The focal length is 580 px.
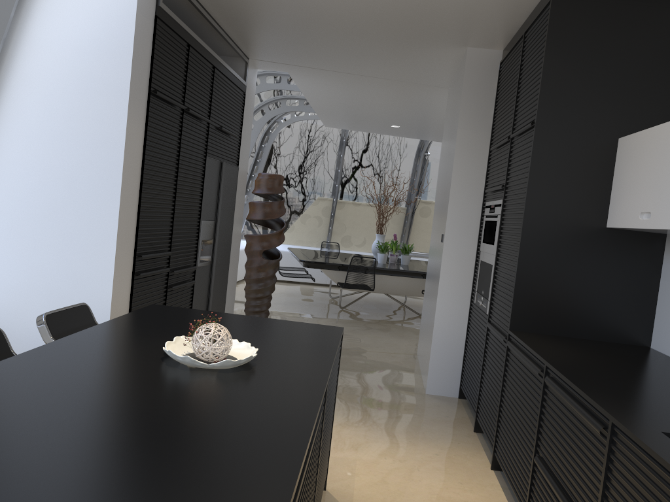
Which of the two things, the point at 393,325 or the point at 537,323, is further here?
the point at 393,325

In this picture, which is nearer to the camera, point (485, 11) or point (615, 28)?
point (615, 28)

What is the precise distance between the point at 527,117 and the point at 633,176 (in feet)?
2.52

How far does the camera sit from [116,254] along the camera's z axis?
351 centimetres

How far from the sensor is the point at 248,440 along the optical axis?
55.1 inches

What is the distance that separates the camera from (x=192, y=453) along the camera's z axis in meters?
1.29

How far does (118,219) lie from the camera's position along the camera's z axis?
3.49 m

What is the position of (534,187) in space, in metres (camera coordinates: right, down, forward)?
(1.16, -0.37, 3.38)

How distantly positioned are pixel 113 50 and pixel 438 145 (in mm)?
8626

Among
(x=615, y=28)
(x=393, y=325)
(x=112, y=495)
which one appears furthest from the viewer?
(x=393, y=325)

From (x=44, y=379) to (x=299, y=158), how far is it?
980cm

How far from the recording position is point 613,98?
3322 millimetres

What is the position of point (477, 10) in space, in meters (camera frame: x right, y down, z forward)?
(0.97, -1.63, 3.93)

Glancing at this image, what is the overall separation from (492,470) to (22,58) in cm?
376

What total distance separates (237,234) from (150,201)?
238 centimetres

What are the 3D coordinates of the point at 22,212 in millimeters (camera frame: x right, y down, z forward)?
(-1910, -234, 3547)

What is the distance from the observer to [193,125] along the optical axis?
4541 millimetres

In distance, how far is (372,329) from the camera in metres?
7.52

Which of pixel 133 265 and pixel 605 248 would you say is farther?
pixel 133 265

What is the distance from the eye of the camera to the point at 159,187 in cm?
405

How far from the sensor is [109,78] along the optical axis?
136 inches

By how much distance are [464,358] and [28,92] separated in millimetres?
3706

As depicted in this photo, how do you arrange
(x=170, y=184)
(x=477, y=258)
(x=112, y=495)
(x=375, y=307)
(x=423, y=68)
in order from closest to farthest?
(x=112, y=495), (x=170, y=184), (x=477, y=258), (x=423, y=68), (x=375, y=307)
